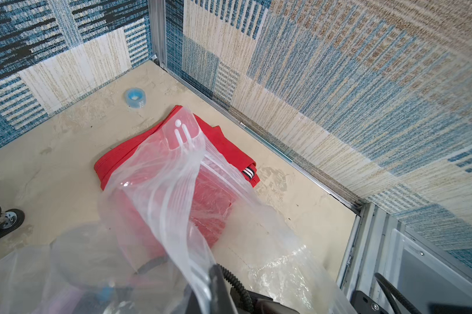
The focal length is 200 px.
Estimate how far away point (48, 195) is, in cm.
39.0
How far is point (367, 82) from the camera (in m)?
0.347
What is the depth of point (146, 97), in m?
0.547
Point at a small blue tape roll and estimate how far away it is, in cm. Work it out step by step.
Position in the image: (134, 97)
Edges: (124, 98), (145, 98)
Apparent span = 145 - 124 = 21 px
Physical span ≈ 5.4 cm
Distance = focal length × physical span / apparent span = 200 × 5.4 / 21 = 51.4 cm
